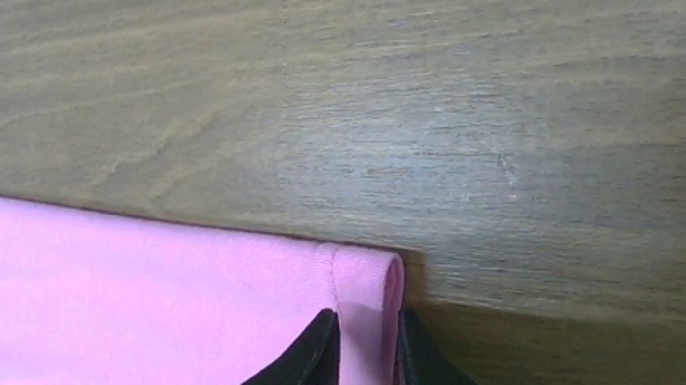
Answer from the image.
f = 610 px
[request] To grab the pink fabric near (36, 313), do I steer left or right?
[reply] Confirmed: left.
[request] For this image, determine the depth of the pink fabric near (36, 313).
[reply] About 23.4 cm from the camera.
